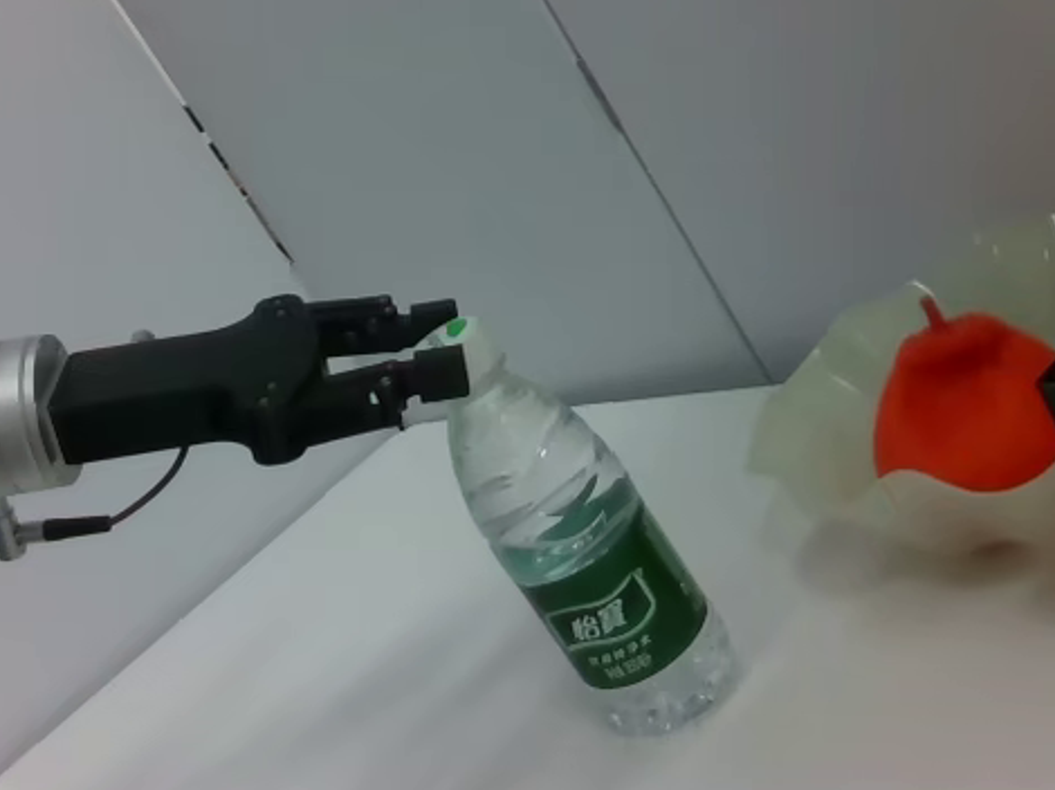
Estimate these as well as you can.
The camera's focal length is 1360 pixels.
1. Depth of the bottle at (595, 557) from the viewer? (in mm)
511
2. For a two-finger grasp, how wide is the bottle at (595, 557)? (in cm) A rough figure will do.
6
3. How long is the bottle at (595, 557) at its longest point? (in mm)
182
